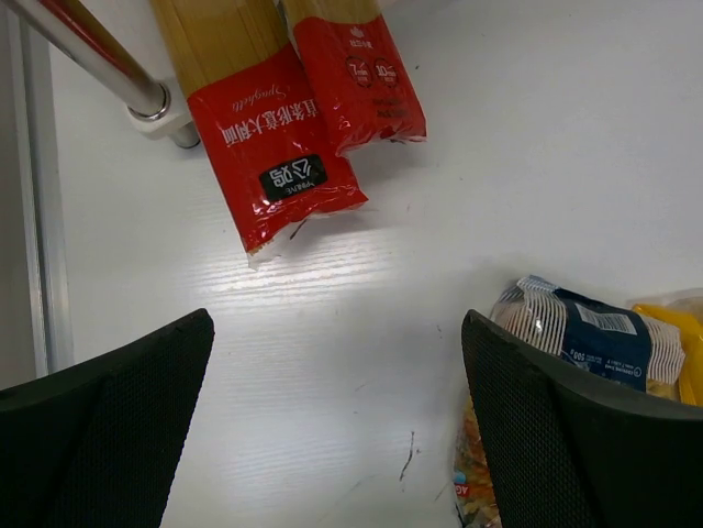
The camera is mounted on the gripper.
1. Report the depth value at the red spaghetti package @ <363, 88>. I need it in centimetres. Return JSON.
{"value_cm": 25.3}
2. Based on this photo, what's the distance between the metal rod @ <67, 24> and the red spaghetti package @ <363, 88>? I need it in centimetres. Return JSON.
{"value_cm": 15.0}
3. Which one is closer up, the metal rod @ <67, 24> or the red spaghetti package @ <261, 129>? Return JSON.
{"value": "metal rod"}
